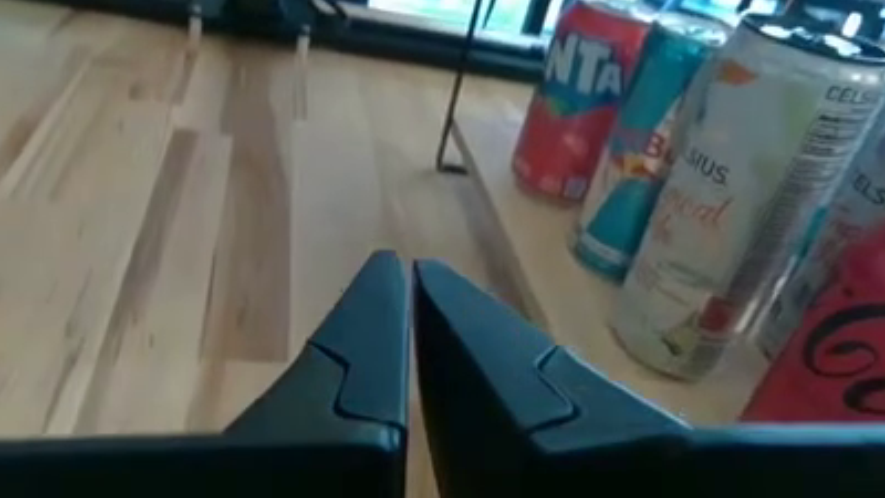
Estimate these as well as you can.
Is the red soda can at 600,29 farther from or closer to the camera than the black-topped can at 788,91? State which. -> farther
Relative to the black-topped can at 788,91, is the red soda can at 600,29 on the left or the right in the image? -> left
